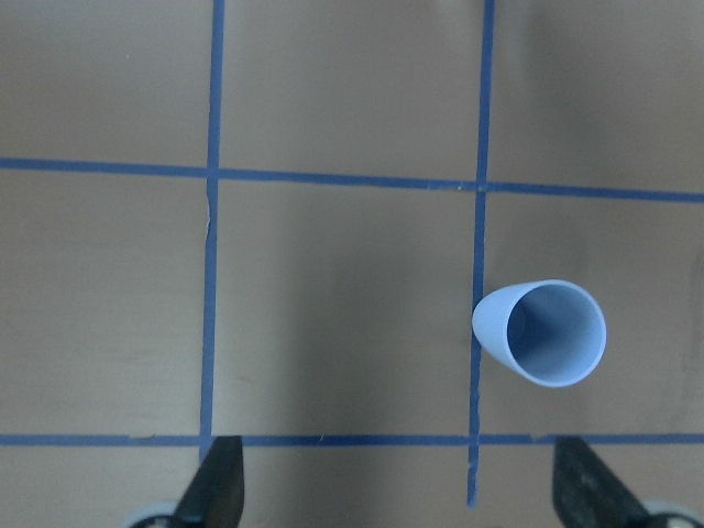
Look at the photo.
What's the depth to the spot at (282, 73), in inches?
18.0 inches

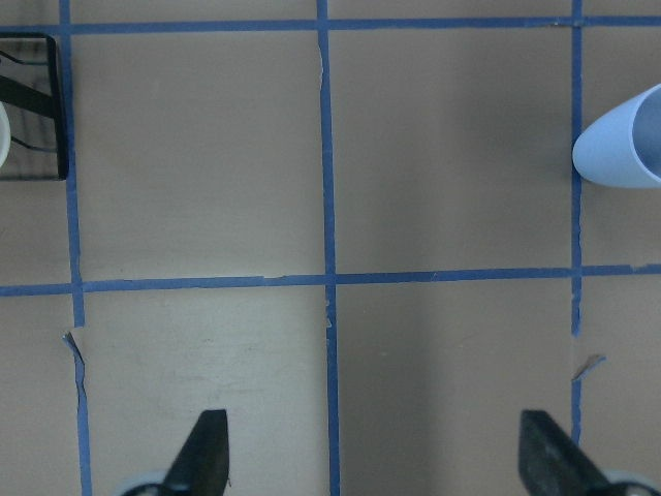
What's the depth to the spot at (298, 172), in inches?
18.0 inches

